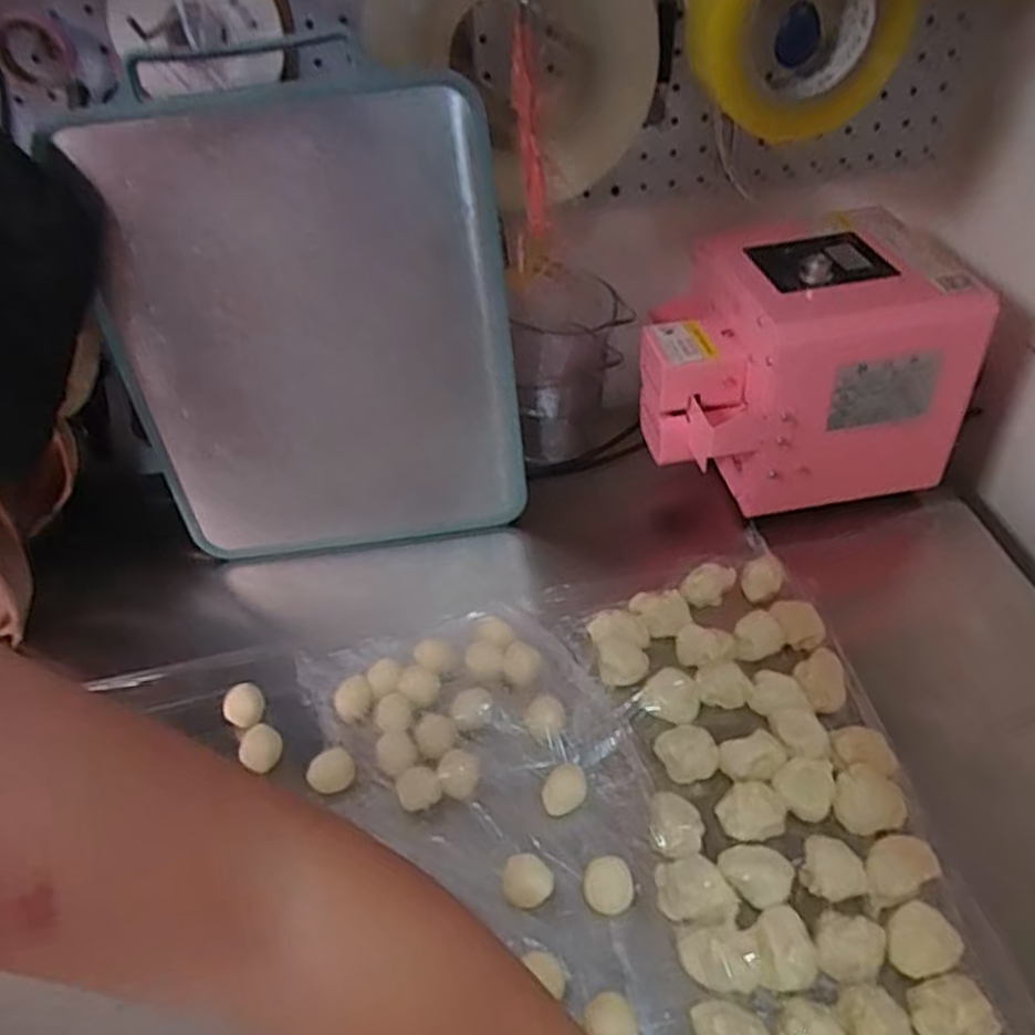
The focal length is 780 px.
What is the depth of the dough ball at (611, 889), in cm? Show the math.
Edges: (608, 855), (608, 916)
Physical size ≈ 3.4 cm
Apparent size = 916 − 855 = 61 px
Depth = focal length × physical size / apparent size = 780 × 3.4 / 61 = 43.5 cm
